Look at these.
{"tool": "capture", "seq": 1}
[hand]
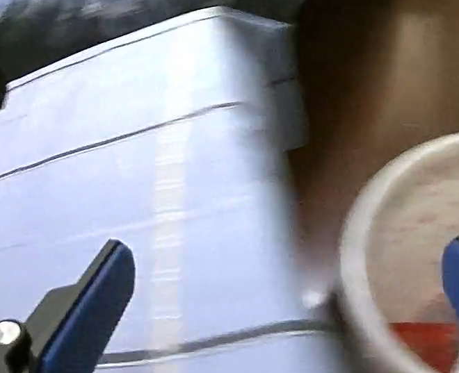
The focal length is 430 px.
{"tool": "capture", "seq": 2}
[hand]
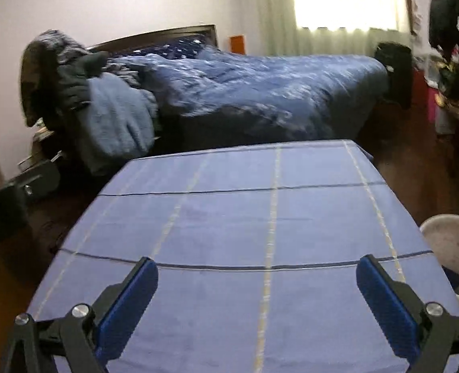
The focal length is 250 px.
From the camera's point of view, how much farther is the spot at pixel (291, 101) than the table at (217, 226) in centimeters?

approximately 32.3 centimeters

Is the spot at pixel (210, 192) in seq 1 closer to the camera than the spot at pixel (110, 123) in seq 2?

yep

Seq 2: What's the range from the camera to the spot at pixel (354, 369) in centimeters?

approximately 14.9 centimeters

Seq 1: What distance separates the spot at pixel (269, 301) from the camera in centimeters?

approximately 18.0 centimeters

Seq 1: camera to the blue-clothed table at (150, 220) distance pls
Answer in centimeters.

approximately 23.6 centimeters

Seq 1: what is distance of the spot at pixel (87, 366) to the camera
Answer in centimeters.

approximately 8.3 centimeters

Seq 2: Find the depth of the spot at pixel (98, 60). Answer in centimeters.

approximately 78.0 centimeters

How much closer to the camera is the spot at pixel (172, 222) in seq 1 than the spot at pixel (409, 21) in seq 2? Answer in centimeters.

155.7 centimeters

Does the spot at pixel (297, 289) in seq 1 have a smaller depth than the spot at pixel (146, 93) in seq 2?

yep

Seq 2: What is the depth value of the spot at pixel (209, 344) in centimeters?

approximately 20.2 centimeters

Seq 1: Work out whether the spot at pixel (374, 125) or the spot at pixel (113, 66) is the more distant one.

the spot at pixel (374, 125)

